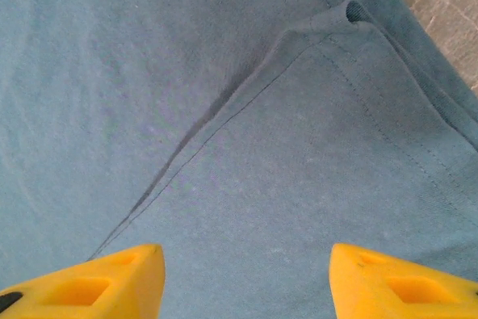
Using the camera on my hand, how far up or down is the cloth at (246, 110) from where I point?
Options: up 21 mm | down 21 mm
up 21 mm
How much does the wrist need to advance for the fingertips to be even with the cloth at (246, 110)?
Options: 67 mm | 137 mm
67 mm
